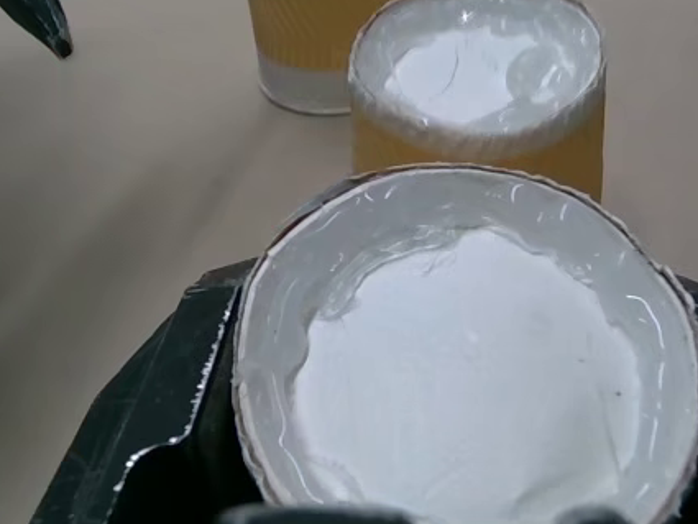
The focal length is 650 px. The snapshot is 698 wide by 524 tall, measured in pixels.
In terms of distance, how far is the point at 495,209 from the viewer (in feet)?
0.262

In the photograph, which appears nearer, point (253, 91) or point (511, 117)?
point (511, 117)

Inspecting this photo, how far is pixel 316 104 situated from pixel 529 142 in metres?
0.130

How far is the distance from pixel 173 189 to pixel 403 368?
187 mm

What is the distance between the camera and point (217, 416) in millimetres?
65

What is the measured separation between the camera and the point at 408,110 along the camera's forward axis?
0.435 feet

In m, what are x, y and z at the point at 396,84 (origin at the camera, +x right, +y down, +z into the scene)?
(0.010, -0.038, 0.138)

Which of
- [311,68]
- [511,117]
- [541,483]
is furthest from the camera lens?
[311,68]

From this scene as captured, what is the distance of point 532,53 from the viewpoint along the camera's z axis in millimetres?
138

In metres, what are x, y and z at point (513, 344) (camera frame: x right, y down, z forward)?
(0.018, 0.009, 0.071)

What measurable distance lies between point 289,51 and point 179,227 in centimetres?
7.2

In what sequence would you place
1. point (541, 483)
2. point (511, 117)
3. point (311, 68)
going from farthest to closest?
point (311, 68) → point (511, 117) → point (541, 483)

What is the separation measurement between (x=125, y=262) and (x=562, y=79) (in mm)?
153

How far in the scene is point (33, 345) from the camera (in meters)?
0.204

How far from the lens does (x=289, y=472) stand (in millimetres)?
64

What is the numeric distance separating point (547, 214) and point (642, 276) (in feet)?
0.045

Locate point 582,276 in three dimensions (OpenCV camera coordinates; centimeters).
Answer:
(2.7, 0.2, 7.3)

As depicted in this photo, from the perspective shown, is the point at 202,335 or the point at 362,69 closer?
the point at 202,335

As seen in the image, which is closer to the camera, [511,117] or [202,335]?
[202,335]

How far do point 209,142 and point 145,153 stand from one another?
2.5cm

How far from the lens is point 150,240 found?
22.6 centimetres

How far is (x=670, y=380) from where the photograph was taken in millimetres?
64

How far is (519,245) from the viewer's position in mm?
77
